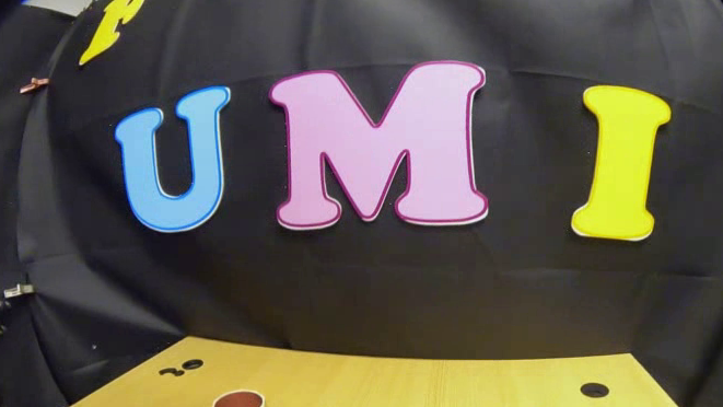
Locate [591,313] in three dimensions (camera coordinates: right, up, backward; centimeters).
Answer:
(41.6, -21.0, -50.6)

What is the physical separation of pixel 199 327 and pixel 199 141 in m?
0.49

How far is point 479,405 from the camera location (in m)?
0.43

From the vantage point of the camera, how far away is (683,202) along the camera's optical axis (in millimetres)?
430

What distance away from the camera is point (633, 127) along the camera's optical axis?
17.71 inches

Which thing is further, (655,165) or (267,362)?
(267,362)

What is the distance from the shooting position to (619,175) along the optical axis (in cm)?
46.6

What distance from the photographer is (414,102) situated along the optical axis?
544 millimetres

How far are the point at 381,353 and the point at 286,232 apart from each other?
1.077 ft

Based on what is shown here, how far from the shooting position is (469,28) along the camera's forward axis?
0.51 metres

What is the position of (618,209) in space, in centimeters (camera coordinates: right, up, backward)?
(42.2, 1.1, -47.2)

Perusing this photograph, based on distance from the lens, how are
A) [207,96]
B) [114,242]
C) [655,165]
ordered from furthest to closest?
[114,242] > [207,96] > [655,165]

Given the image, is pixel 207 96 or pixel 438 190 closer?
pixel 438 190

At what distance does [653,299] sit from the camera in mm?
462

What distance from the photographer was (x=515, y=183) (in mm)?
521

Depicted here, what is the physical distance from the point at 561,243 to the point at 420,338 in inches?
12.90

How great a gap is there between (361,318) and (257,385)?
9.89 inches

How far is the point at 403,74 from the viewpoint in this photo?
1.790 feet

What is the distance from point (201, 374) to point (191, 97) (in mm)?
634

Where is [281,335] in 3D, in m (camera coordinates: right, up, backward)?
(-0.179, -0.310, -0.689)

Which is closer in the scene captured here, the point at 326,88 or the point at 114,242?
the point at 326,88

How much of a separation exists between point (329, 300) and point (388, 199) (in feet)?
0.81

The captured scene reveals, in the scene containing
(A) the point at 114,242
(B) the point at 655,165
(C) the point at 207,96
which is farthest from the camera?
(A) the point at 114,242
